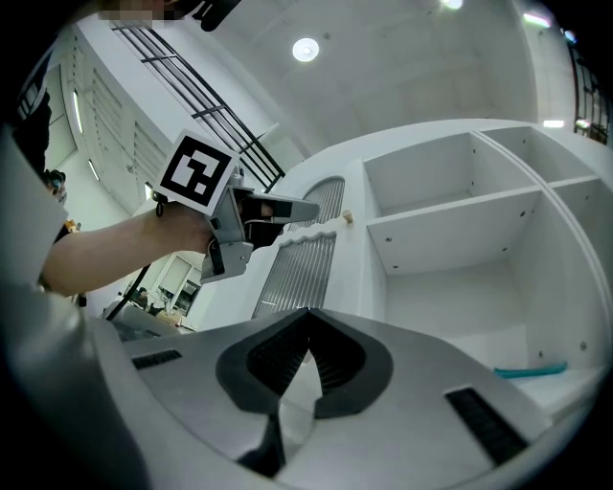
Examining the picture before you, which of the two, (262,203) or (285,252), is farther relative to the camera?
(285,252)

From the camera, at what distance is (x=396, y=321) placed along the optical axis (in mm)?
327

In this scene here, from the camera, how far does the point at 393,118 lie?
2915 millimetres

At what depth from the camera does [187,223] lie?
0.133m

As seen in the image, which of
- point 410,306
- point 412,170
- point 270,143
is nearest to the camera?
point 410,306

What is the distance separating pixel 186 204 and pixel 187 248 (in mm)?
69

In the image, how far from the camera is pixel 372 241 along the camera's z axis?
11.42 inches

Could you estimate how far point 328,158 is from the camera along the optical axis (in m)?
1.624

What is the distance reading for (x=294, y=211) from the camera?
0.586ft

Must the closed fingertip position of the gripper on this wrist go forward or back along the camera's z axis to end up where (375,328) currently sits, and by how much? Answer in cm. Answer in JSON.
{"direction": "back", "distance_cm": 3.6}

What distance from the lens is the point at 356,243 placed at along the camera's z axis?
25.3 centimetres

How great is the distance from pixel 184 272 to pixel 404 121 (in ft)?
29.867

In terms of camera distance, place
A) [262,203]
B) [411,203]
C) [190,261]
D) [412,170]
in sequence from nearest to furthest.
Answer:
1. [262,203]
2. [412,170]
3. [411,203]
4. [190,261]

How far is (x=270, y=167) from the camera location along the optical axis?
7.951 ft

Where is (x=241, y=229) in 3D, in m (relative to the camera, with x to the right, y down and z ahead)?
(-0.069, -0.012, 0.142)

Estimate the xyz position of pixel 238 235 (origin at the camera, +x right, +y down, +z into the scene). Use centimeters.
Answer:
(-7.3, -0.5, 14.5)

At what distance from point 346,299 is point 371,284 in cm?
6.6

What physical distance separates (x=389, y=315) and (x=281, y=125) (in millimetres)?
4238

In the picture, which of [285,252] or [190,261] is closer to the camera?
[285,252]

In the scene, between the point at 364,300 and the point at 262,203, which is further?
the point at 364,300

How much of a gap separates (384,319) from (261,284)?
0.336 metres

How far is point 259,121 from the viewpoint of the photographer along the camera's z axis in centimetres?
267.5

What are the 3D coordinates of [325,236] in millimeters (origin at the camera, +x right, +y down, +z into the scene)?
(38, -9, 320)

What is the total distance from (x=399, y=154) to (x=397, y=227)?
0.324m

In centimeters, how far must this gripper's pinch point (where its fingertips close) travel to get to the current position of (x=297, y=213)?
11.6

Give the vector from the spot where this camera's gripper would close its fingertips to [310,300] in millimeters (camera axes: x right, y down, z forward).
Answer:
(12, 50, 135)

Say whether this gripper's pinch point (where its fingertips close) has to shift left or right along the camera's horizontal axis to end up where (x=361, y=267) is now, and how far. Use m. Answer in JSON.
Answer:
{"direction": "right", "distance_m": 0.092}
